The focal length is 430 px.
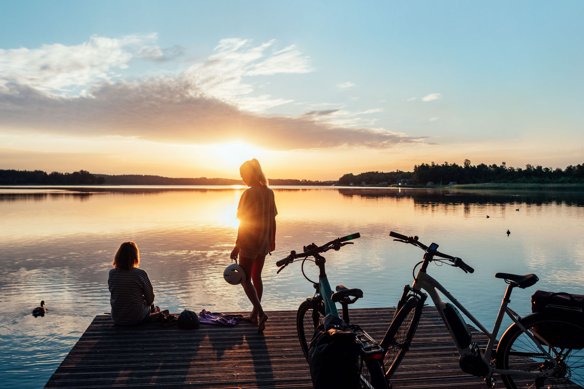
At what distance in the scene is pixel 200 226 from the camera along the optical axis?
90.5 ft

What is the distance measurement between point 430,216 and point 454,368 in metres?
32.3

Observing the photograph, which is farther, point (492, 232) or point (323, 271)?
point (492, 232)

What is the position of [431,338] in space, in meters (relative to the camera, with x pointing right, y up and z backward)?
(1.96, -2.03, -6.09)

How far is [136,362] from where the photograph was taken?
202 inches

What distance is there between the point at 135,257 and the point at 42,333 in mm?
3940

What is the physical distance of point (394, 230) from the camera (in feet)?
89.8

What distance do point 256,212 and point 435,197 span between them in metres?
78.2

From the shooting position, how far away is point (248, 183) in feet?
20.2

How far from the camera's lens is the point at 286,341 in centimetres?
596

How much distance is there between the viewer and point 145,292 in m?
6.36

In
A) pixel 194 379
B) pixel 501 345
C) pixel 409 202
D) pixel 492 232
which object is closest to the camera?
pixel 501 345

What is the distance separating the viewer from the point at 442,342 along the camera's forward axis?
591cm

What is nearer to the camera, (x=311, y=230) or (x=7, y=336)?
(x=7, y=336)

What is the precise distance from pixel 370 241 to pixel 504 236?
7.97 meters

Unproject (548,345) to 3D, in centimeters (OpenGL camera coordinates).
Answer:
(213, -126, -360)

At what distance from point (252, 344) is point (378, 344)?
349 centimetres

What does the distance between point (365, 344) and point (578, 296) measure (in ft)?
6.70

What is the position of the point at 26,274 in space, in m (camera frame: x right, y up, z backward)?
(-8.38, -2.54, -13.68)

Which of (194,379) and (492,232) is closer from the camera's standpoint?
(194,379)

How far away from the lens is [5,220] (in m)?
29.4

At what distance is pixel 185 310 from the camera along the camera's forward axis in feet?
21.4

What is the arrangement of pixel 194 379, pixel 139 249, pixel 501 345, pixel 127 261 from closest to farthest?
pixel 501 345 < pixel 194 379 < pixel 127 261 < pixel 139 249
